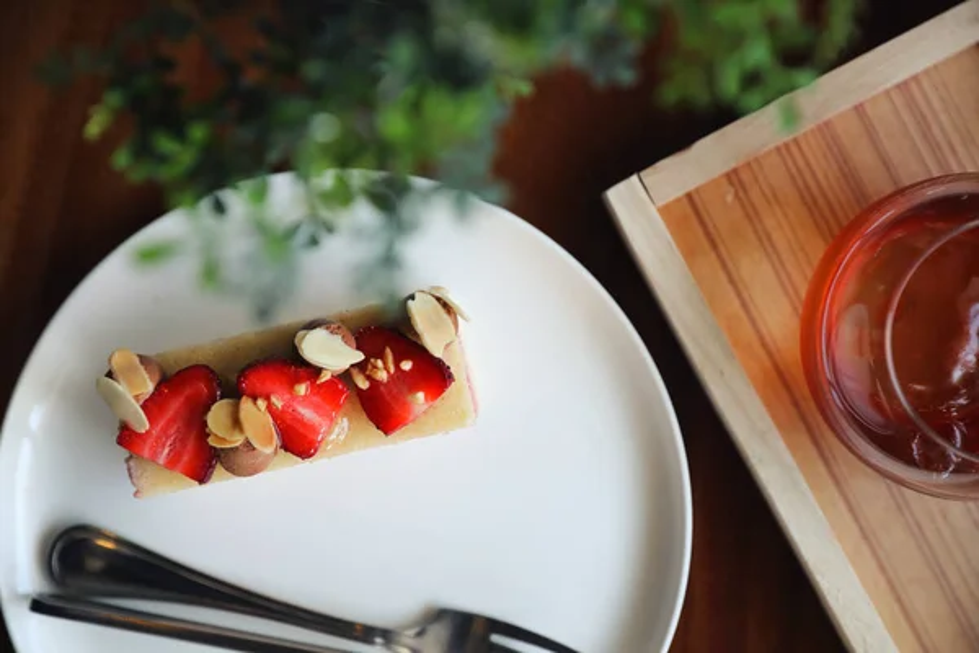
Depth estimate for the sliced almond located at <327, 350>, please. about 41.1 centimetres
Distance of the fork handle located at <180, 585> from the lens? about 43.1 centimetres
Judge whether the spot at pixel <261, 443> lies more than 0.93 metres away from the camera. no
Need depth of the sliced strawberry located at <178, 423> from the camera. about 41.4 centimetres
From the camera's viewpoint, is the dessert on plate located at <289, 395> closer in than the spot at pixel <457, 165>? no
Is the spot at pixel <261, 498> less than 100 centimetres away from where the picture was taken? yes
